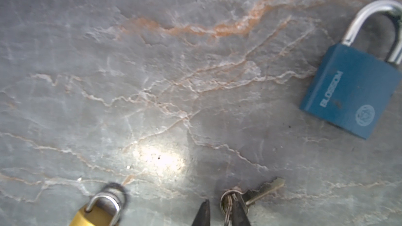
Input: Which is nearest the camera out of the small silver key @ (x=263, y=191) and the blue padlock @ (x=351, y=93)?
A) the blue padlock B) the small silver key
Output: A
Input: distance the blue padlock @ (x=351, y=93) and the small silver key @ (x=263, y=191)
A) 0.041 m B) 0.070 m
Output: B
Input: gripper aperture needed for the blue padlock @ (x=351, y=93)?
A) 0.037 m B) 0.022 m
Output: A
